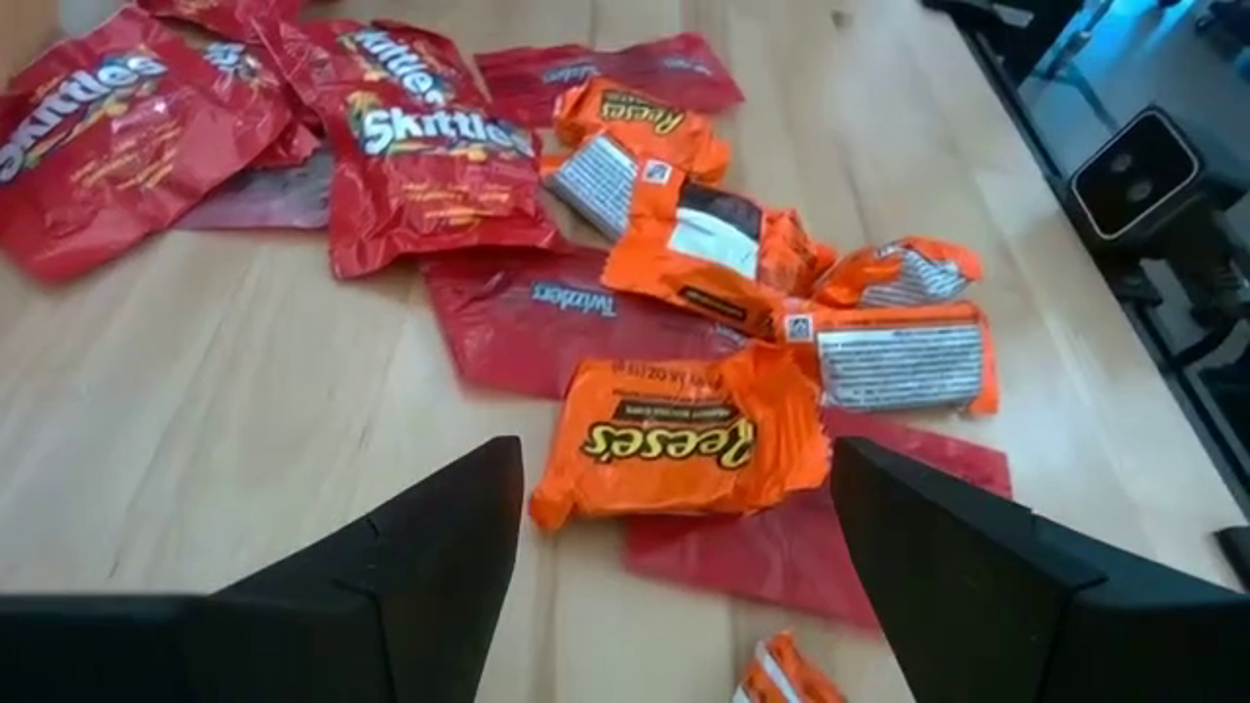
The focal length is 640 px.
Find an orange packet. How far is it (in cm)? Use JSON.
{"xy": [688, 436], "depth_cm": 16.2}
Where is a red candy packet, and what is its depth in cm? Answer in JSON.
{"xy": [670, 67], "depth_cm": 28.7}
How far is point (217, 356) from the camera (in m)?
0.166
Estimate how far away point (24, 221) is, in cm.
17.1
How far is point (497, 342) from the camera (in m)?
0.180
